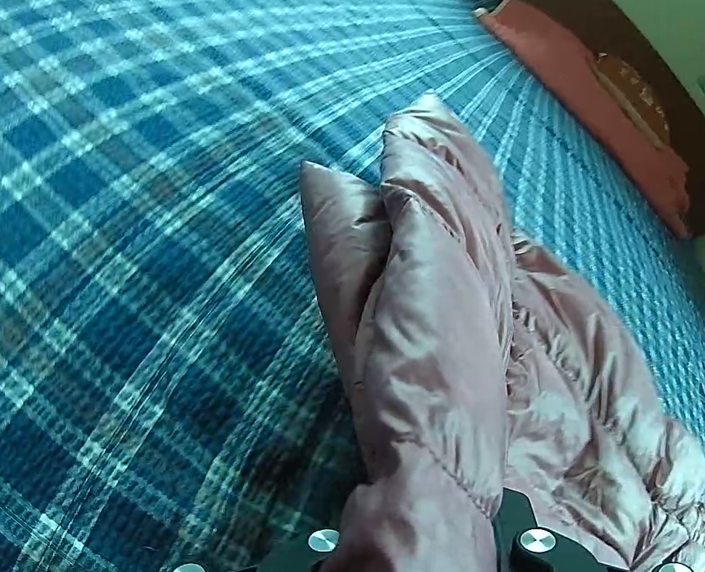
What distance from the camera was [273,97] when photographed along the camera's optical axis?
26.8 cm

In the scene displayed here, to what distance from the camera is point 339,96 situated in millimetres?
320

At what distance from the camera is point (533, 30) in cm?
119.4

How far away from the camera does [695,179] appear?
4.715 ft

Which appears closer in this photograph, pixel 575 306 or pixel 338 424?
pixel 338 424

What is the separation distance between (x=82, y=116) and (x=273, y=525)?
0.645 feet

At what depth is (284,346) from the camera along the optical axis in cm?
17.5

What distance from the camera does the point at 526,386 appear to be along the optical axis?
0.196m

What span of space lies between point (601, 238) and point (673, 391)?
24.2cm

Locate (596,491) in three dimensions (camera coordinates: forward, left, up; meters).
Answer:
(0.199, -0.132, -0.112)

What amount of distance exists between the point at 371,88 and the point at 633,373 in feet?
1.013

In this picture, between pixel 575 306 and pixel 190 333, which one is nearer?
pixel 190 333

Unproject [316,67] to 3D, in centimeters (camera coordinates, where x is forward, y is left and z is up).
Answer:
(33.0, 3.5, 17.5)

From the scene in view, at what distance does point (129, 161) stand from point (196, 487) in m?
0.139

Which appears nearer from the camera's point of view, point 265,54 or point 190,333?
point 190,333

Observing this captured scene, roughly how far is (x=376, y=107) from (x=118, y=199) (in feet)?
0.790

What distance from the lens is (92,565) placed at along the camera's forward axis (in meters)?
0.095

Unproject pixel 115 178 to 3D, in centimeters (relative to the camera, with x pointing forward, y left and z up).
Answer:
(17.0, 10.3, 4.8)

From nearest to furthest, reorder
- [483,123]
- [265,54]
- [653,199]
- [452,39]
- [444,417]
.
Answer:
[444,417] < [265,54] < [483,123] < [452,39] < [653,199]

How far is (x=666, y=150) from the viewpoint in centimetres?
121.0

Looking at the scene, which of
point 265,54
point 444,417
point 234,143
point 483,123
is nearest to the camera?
point 444,417

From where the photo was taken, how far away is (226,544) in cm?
12.1

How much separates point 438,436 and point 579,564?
3.9 cm
